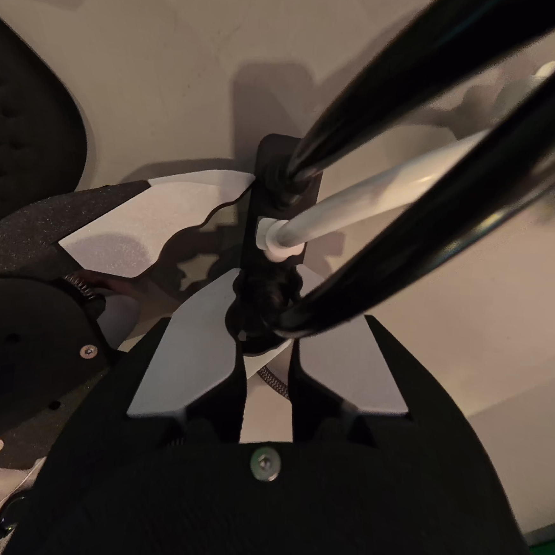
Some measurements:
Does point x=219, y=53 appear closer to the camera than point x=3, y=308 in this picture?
nope
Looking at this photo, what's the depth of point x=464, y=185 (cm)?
around 3.5 cm
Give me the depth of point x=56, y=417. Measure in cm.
around 9.6 cm
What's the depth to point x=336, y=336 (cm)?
around 8.6 cm
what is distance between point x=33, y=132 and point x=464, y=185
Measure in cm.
around 21.2 cm
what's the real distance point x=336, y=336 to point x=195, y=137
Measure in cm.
around 15.0 cm
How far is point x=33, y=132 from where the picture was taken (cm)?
around 14.6 cm
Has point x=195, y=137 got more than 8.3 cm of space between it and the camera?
yep
